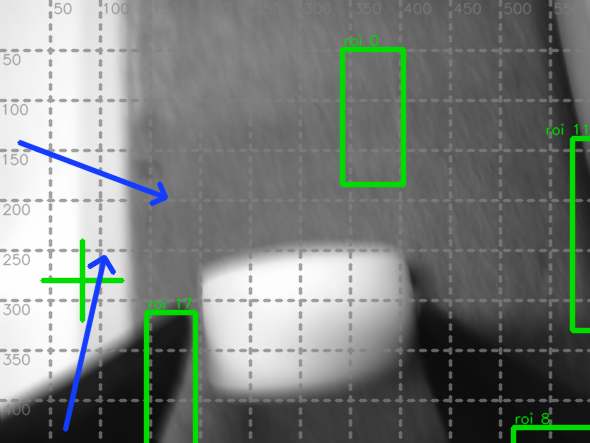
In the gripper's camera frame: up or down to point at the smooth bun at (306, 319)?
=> up
